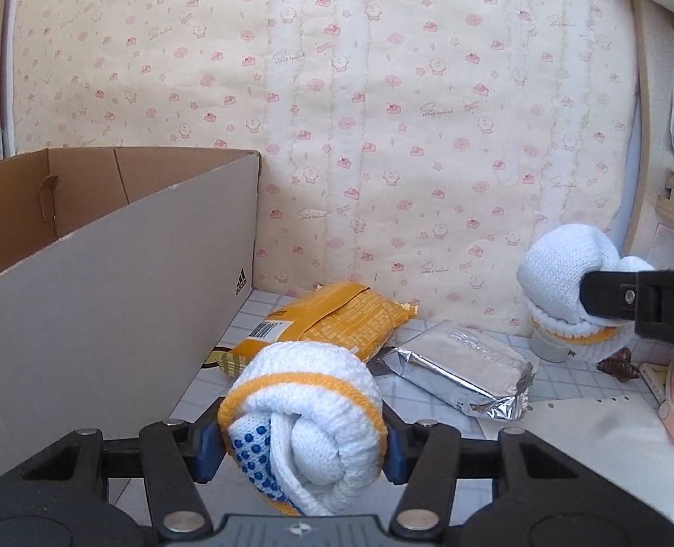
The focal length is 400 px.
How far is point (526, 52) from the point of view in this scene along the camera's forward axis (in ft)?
0.74

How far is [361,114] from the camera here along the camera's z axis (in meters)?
0.27

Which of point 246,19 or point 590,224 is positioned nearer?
point 246,19

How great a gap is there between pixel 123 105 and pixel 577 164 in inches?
14.19

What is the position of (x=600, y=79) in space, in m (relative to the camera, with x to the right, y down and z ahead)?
(0.195, -0.145, 0.217)

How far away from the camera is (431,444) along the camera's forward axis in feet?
0.30

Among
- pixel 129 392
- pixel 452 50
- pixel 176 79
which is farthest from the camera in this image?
pixel 176 79

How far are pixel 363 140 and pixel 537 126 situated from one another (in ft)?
0.42

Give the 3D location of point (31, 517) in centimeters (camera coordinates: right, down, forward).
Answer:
(-5.2, 4.1, 4.3)

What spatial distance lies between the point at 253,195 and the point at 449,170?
0.471ft

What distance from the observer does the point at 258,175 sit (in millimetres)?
292

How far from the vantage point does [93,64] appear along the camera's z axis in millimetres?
262

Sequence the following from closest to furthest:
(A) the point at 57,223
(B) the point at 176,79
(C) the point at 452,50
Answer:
1. (C) the point at 452,50
2. (B) the point at 176,79
3. (A) the point at 57,223

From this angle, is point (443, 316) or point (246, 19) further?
point (443, 316)

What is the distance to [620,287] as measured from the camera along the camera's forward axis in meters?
0.12

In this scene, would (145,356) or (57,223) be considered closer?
(145,356)

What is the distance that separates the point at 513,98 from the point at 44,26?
41.3 centimetres

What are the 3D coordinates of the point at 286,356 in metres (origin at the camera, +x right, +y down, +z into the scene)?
(-0.016, 0.026, 0.122)

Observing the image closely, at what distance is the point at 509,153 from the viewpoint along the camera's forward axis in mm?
257

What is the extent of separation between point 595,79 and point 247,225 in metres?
0.28

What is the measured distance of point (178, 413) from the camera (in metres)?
0.19

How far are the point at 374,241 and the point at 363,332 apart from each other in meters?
0.10

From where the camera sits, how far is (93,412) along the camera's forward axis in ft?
0.38
